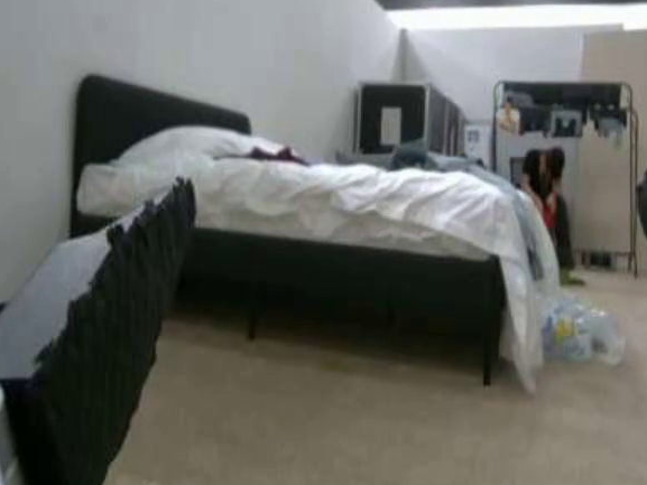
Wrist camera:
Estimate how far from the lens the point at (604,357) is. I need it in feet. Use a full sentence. The distance between the lens and the point at (604,357) is 7.2 feet.
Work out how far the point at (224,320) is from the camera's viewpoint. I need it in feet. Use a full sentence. The point at (224,320) sits 8.2 feet from the camera.
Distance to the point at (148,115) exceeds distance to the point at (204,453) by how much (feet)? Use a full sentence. Seen from the camera, the point at (148,115) lies further off than the point at (204,453) by about 5.3 feet.
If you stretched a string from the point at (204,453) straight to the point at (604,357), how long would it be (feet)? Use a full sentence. The segment joining the point at (204,453) and the point at (604,357) has a length of 5.5 feet.
